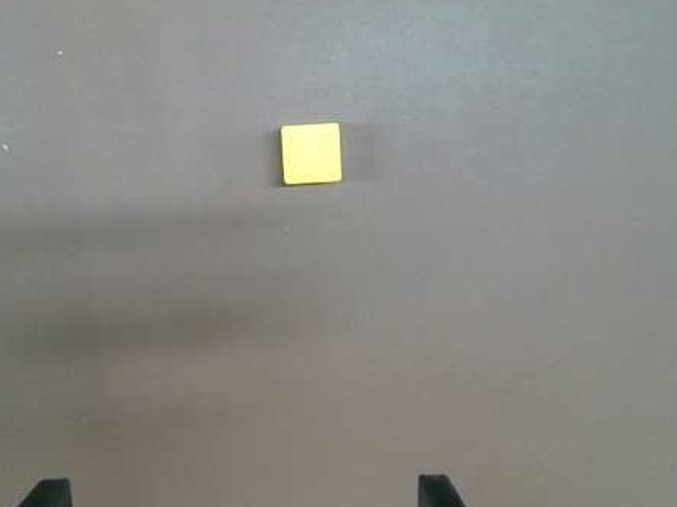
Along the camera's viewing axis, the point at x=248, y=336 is 0.585 meters out.
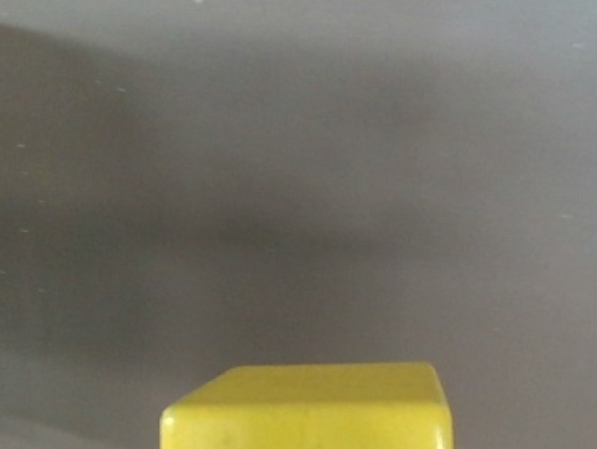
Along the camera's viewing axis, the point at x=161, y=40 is 0.455 meters out.
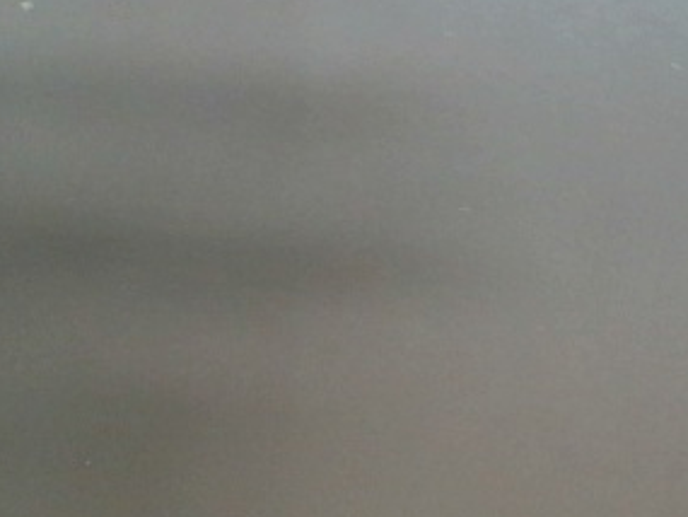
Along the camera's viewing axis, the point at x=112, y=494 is 0.643 meters out.
